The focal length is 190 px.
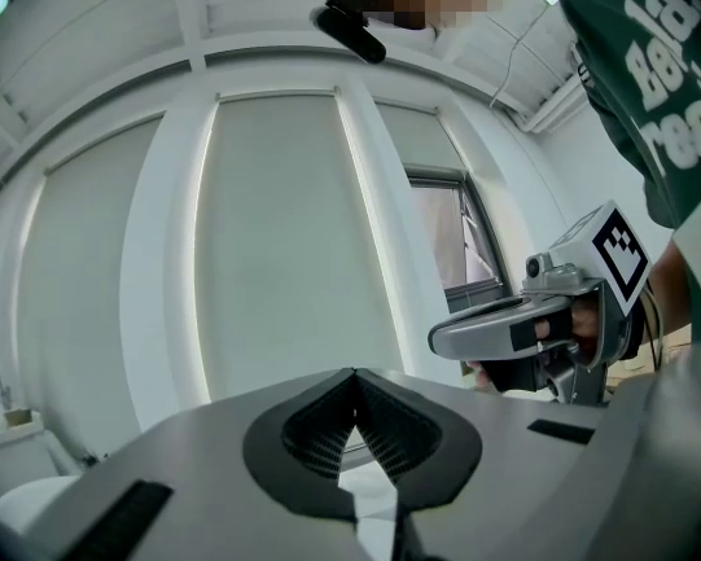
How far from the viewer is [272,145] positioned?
787mm

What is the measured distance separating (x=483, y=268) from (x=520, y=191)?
0.562m

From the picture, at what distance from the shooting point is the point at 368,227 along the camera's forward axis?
2.580 feet

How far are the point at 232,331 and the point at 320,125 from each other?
108.1cm

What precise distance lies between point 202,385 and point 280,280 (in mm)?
467

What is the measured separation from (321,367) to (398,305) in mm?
351

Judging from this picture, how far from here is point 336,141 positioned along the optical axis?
86.8cm

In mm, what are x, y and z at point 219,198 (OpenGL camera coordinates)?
(-540, 334, -679)

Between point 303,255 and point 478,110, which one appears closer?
point 303,255

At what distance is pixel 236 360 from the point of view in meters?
0.586

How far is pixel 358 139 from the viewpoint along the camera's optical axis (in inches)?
30.01

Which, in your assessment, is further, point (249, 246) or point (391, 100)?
point (391, 100)

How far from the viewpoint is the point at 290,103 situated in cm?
87.5

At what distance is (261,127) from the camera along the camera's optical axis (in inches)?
31.38

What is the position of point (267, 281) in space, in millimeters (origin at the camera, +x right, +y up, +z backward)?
(-296, -6, -665)

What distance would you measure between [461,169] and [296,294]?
1.293m

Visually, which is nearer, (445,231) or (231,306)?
(231,306)

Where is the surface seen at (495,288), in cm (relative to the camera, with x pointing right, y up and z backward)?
(86.4, -5.1, -100.9)

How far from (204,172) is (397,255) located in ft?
2.979

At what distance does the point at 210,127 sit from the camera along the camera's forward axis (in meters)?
0.735

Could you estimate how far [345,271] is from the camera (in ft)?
2.415
